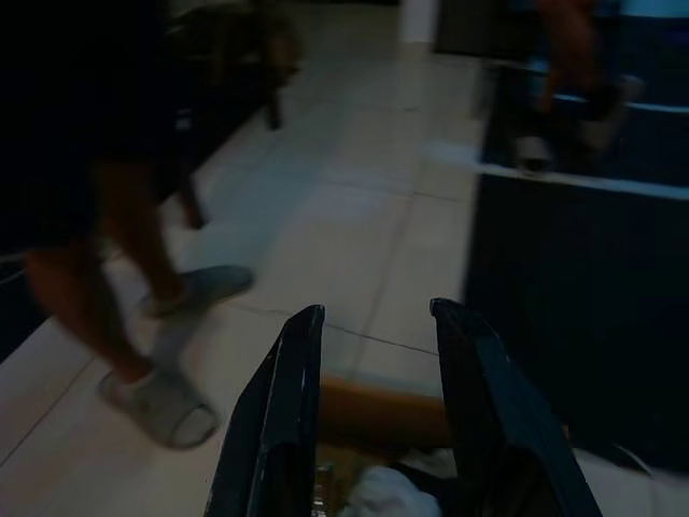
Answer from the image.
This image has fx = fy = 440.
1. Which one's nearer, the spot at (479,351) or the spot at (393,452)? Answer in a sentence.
The spot at (479,351) is closer.
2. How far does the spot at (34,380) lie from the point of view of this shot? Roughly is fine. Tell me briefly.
Depth: 93 cm.
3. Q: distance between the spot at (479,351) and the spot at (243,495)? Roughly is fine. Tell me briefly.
5 cm
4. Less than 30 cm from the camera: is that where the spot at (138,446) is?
No.
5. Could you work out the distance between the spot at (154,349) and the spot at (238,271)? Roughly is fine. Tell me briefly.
About 26 cm, straight-line.
